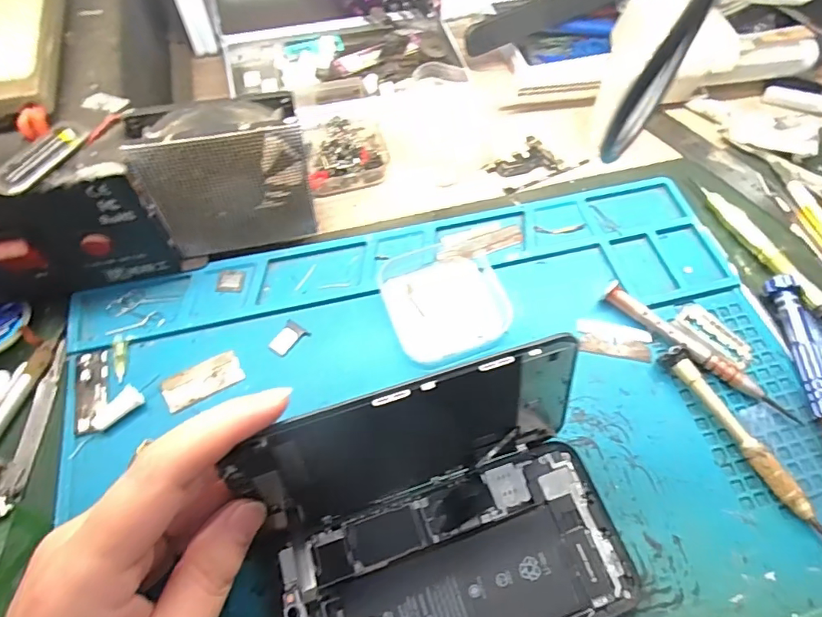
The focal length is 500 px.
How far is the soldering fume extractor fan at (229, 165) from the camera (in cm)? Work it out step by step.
Edges: (128, 172), (304, 146)
True size parallel to the image plane ≈ 9.6 cm
Apparent size = √((304 - 128)² + (172 - 146)²) = 178 px
Depth = focal length · true size / apparent size = 500 · 9.6 / 178 = 27.0 cm
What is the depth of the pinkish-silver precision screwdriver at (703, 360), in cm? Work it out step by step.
Edges: (608, 289), (799, 423)
True size parallel to the image plane ≈ 12.5 cm
Apparent size = √((799 - 608)² + (423 - 289)²) = 233 px
Depth = focal length · true size / apparent size = 500 · 12.5 / 233 = 26.8 cm
